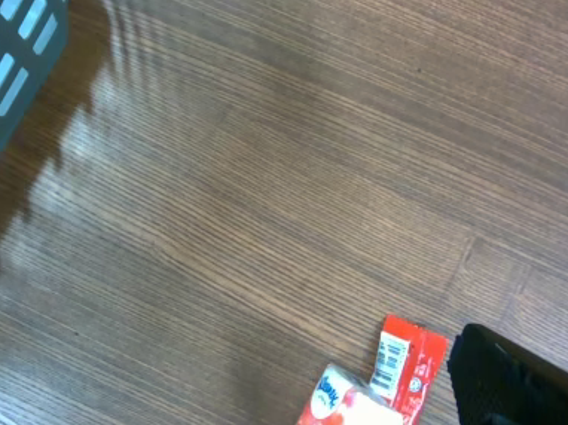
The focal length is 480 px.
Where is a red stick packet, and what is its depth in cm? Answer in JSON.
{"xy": [411, 354], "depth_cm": 27.0}
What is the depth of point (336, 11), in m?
0.297
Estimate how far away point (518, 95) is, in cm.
29.0
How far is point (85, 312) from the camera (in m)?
0.280
